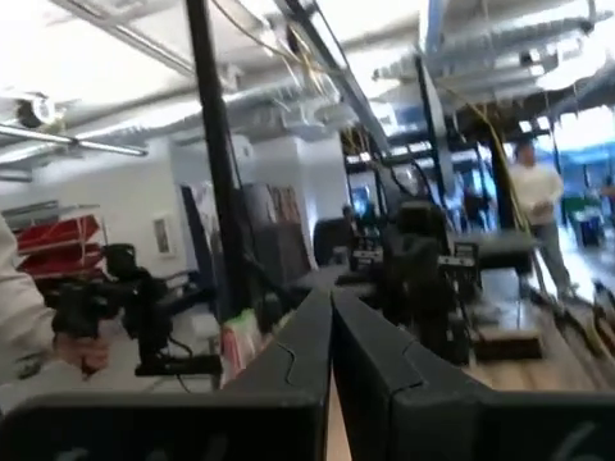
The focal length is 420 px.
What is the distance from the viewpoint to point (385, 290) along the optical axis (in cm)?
114.1

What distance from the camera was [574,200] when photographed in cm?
437.6

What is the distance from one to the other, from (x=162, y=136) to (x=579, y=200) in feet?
15.011

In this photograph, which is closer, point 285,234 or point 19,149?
point 285,234

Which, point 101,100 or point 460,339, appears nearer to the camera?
point 460,339

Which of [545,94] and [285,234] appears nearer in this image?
[285,234]

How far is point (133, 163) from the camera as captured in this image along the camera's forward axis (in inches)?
184.54

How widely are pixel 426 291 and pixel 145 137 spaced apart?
4658 millimetres

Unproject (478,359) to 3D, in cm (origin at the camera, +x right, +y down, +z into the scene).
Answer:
(29.1, 21.9, 71.4)

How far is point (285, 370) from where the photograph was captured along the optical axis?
0.209 ft

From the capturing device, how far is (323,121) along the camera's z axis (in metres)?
4.519

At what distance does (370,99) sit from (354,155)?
28.55 inches

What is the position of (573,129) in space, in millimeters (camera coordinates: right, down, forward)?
(2701, -1023, 4296)

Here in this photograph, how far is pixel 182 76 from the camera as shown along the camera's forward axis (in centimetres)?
425.7

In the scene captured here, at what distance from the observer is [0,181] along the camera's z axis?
15.039 feet

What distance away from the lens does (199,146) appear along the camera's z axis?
4774mm

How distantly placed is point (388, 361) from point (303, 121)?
462.8cm
